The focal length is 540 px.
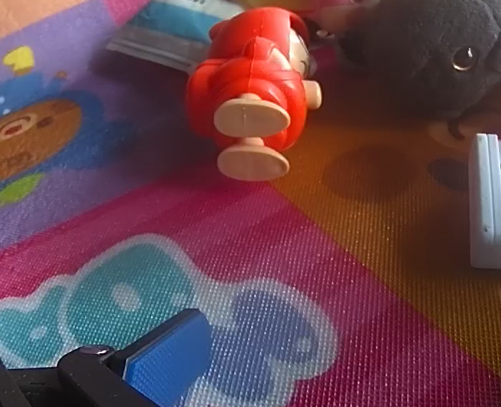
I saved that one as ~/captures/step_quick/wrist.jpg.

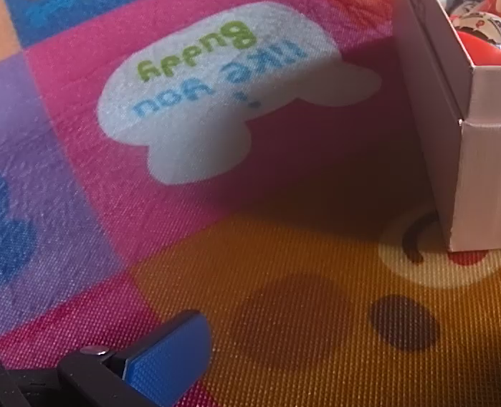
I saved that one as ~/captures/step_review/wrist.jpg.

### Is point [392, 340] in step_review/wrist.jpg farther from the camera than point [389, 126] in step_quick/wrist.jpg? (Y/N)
N

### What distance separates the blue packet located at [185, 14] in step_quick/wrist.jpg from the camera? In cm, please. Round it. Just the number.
28

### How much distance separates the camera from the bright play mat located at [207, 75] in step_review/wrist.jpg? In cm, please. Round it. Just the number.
30

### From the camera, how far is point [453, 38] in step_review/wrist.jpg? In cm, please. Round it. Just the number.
15

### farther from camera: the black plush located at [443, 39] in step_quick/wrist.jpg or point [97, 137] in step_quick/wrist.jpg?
point [97, 137] in step_quick/wrist.jpg

